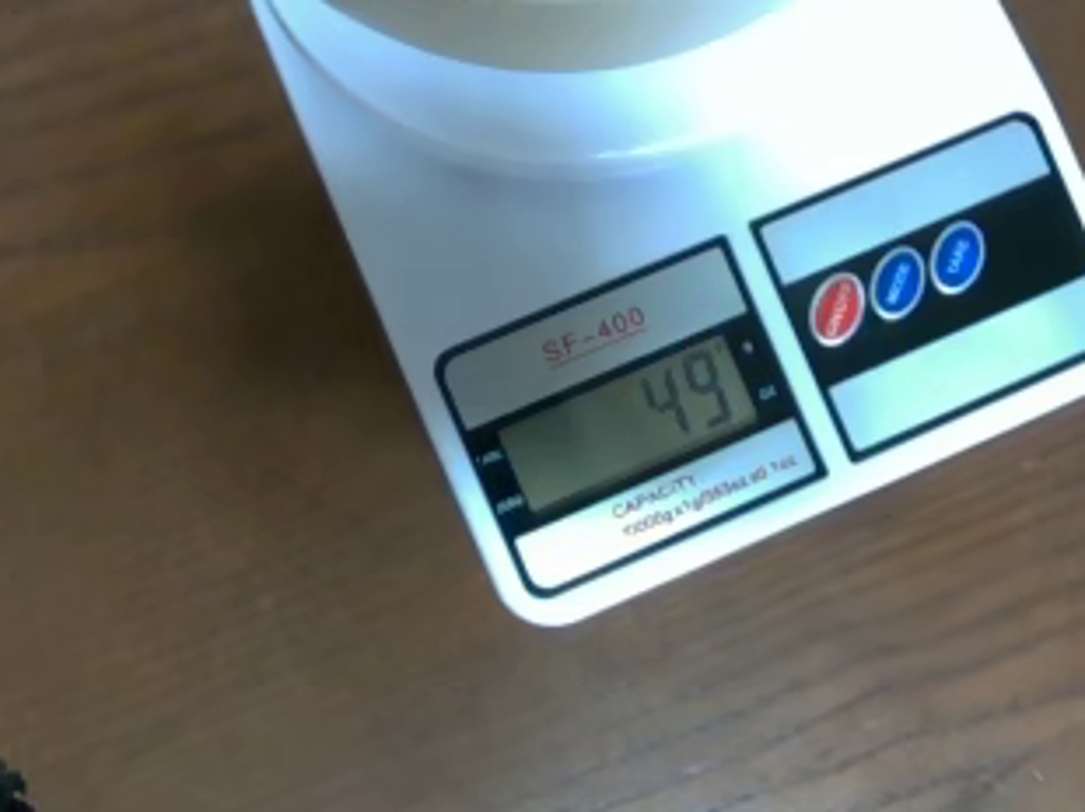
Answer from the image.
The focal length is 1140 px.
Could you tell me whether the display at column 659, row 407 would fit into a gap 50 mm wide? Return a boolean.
true

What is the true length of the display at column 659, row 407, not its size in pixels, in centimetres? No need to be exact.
roughly 5 cm

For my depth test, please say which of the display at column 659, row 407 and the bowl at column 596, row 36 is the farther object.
the display

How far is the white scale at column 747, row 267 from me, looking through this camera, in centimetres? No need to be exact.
roughly 24 cm

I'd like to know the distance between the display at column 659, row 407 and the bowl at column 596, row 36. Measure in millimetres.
roughly 84 mm

